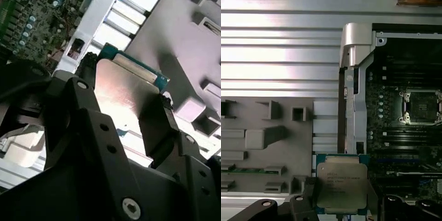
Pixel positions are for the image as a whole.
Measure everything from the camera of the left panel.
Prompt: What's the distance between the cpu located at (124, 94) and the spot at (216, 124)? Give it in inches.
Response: 13.3 inches

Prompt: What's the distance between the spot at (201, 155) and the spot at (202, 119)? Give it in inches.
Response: 14.7 inches

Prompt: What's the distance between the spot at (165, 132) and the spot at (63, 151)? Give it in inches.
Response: 2.3 inches

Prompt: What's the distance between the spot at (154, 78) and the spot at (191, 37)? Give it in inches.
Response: 10.8 inches

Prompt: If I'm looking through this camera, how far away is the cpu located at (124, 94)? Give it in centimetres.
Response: 14.8 centimetres

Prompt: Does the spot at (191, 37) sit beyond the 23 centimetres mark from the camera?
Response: yes

